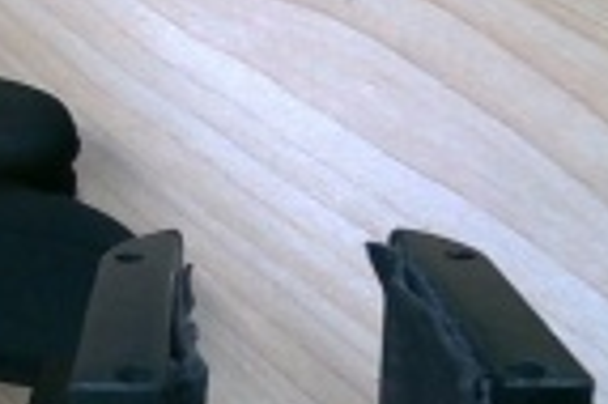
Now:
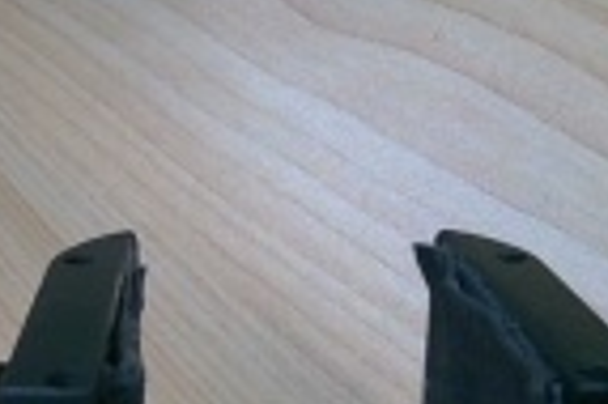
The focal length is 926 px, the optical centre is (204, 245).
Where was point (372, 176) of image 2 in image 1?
[282, 137]
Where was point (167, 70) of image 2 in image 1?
[79, 21]
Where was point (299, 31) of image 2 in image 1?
out of view
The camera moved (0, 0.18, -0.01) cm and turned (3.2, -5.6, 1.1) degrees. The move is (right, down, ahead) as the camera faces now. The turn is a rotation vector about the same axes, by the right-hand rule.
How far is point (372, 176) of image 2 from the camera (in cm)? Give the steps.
Same point in image 1: (282, 137)
Lens distortion: small
Without the rotation = (282, 137) rotated by (-3.2, 5.6, -1.1) degrees = (372, 186)
Shift in y = 186 - 176 = 10 px
Pixels from centre = 186 - 245 = -59 px
Depth = (focal length · move down - pixels from centre · move ahead) / shift = (926 · 0.18 - (-59) · (-0.01)) / 10 = (166.68 - 0.59) / 10 = 166.09 / 10 = 16.6 cm
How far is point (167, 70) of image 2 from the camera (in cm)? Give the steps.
Same point in image 1: (79, 21)
Lens distortion: small
Without the rotation = (79, 21) rotated by (-3.2, 5.6, -1.1) degrees = (167, 78)
Shift in y = 78 - 70 = 8 px, too small to triangulate
Depth by eye ≈ 19.5 cm
